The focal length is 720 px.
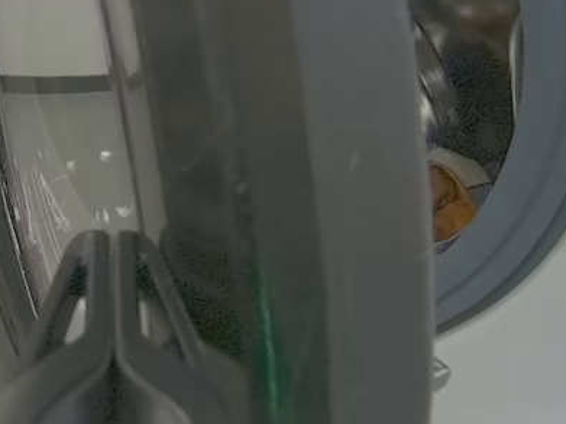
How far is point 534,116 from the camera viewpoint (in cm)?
29.5

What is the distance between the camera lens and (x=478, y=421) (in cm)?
36.1

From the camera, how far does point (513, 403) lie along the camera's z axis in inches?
13.69

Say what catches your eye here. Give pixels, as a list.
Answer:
- glass (445, 185)

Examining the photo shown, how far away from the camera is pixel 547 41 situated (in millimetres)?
281

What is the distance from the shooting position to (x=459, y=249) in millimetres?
335
